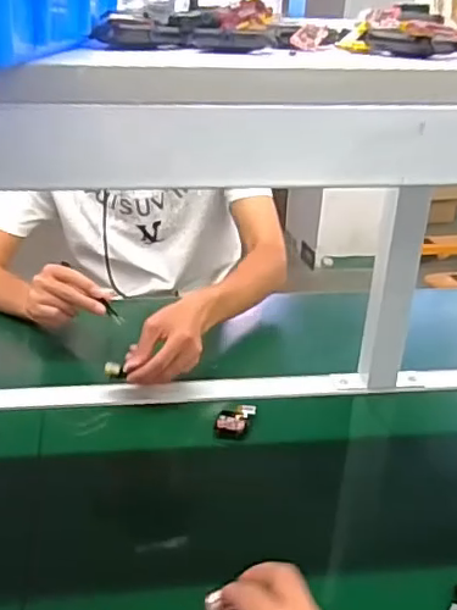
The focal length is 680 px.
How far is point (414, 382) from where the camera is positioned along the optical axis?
0.893 meters

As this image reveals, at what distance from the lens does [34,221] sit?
1119mm

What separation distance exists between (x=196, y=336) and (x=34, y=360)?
26.2 centimetres

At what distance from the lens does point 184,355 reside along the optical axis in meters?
0.814

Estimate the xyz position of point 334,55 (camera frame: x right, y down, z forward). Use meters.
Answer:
(0.059, -0.141, 0.408)

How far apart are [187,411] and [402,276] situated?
30.9 centimetres

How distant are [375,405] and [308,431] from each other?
9.8cm

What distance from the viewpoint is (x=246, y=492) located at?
133.6 centimetres

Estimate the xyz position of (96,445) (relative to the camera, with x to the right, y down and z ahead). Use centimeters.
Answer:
(-16.6, 17.8, 82.3)

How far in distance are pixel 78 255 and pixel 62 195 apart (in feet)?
0.362

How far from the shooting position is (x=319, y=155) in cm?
33.8

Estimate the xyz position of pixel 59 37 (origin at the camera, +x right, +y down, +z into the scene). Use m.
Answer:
(-0.092, -0.141, 0.368)

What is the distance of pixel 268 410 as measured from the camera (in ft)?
2.874

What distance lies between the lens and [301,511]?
4.413ft

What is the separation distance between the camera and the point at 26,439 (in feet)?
2.449

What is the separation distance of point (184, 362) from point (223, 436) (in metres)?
0.106

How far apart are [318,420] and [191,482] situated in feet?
1.623

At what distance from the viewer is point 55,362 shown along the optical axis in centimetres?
95.4
